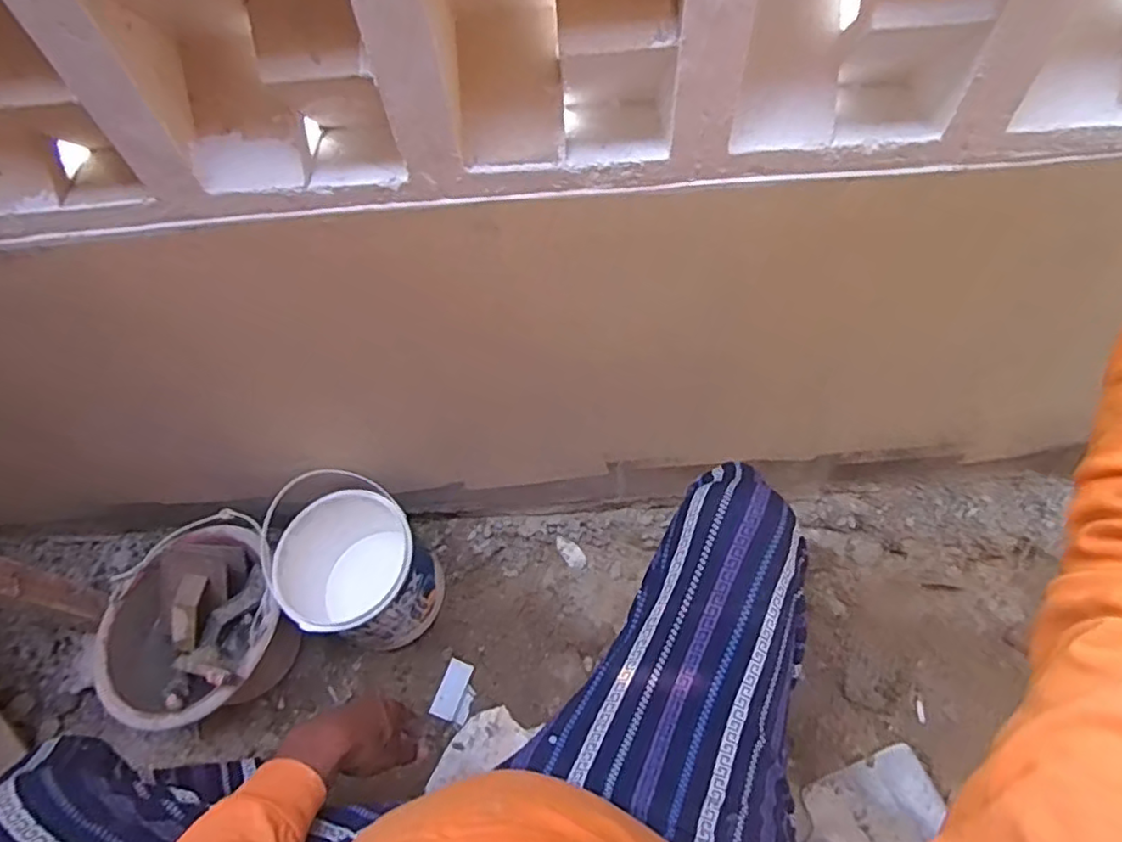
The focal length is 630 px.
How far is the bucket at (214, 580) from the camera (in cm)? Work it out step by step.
Edges: (101, 703), (295, 626)
True size ≈ 29.2 cm
Size in pixels = √((295 - 101)² + (703 - 626)²) = 209 px
Depth = focal length · true size / size in pixels = 630 · 29.2 / 209 = 88.0 cm
